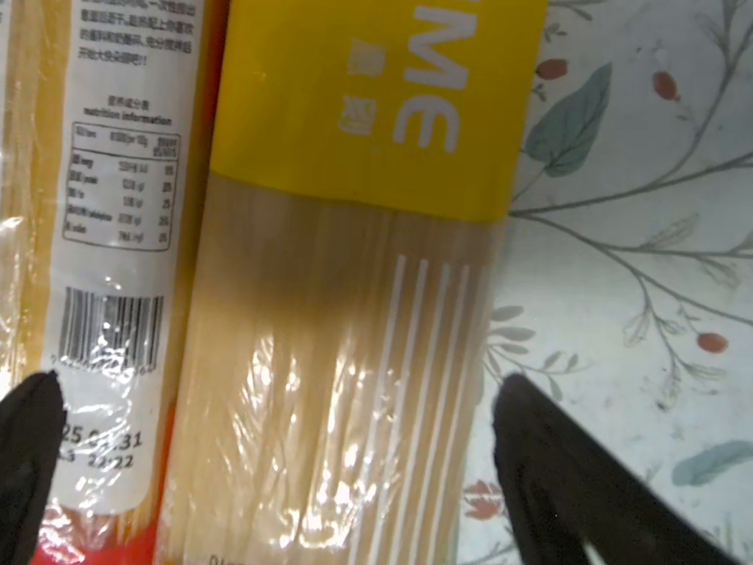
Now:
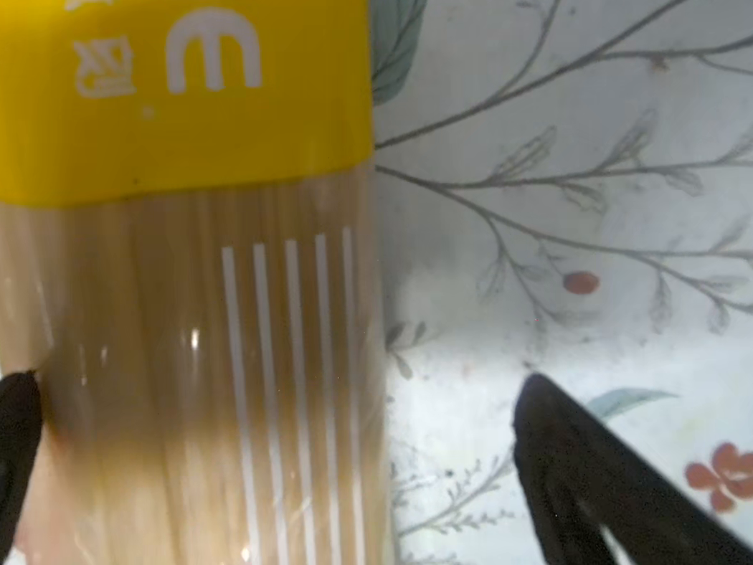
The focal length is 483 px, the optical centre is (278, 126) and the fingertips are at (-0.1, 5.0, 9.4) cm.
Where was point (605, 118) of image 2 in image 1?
[741, 212]
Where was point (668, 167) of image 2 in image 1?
out of view
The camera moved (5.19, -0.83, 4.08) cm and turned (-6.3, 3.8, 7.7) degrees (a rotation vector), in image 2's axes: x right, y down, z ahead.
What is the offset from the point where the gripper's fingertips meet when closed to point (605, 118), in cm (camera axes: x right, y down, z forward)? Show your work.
In image 1: (741, 212)
Lens distortion: small
With the camera's turn undone = (741, 212) rotated by (6.3, -3.8, -7.7) degrees = (684, 98)
Shift in x = 684 − 605 = 79 px
Pixels from centre = 684 − 278 = 406 px
Depth = (focal length × move right − pixels from centre × move ahead) / shift = (483 × 5.19 − 406 × 4.08) / 79 = (2506.77 − 1656.48) / 79 = 850.29 / 79 = 10.8 cm
Right of the camera = (x − centre x) × depth / focal length = (605 − 278) × 10.8 / 483 = 7.3 cm
Down from the camera = (y − centre y) × depth / focal length = (118 − 126) × 10.8 / 483 = -0.2 cm
Offset = (right, down, depth) − fingertips = (7.3, -0.2, 10.8) − (-0.1, 5.0, 9.4) = (7.4, -5.2, 1.4) cm
Is that point where the fingertips would close? no
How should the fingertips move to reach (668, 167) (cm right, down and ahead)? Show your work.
In image 1: out of view, so can't triangulate
Depth ≈ 10.7 cm
Right of the camera = (x − centre x) × depth / focal length = (668 − 278) × 10.7 / 483 = 8.6 cm
Down from the camera = (y − centre y) × depth / focal length = (167 − 126) × 10.7 / 483 = 0.9 cm
Offset = (right, down, depth) − fingertips = (8.6, 0.9, 10.7) − (-0.1, 5.0, 9.4) = (8.7, -4.1, 1.3) cm
Is that point where the fingertips would close? no
